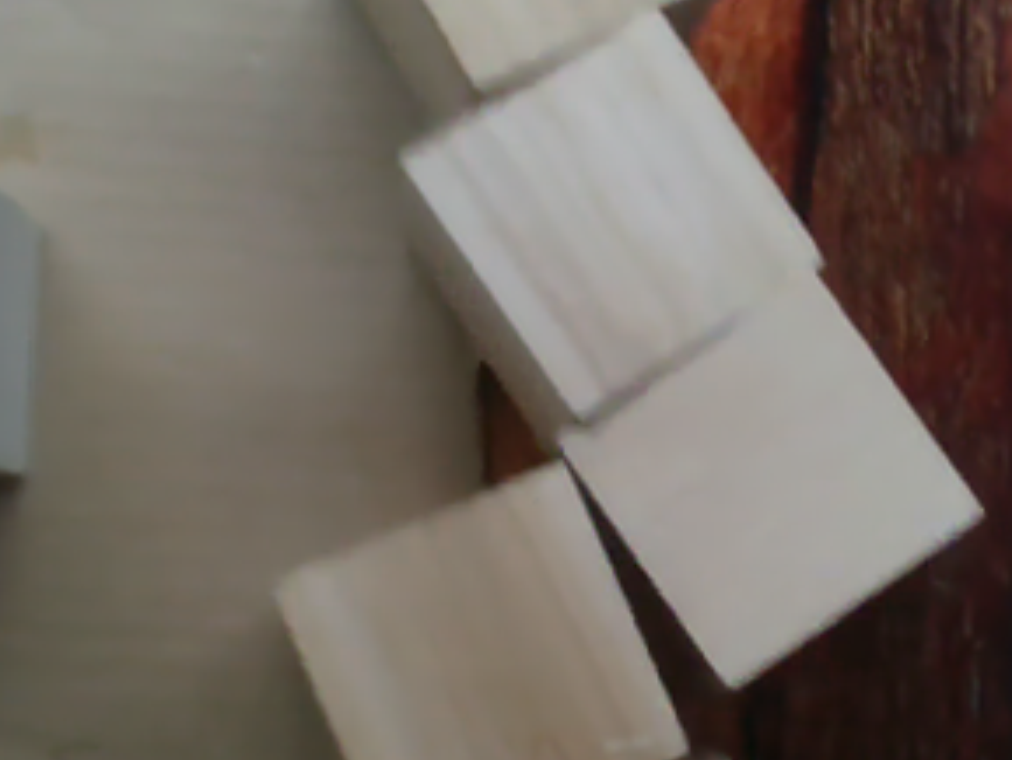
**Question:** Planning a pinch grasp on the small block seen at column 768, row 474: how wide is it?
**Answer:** Looks like 5.9 centimeters.

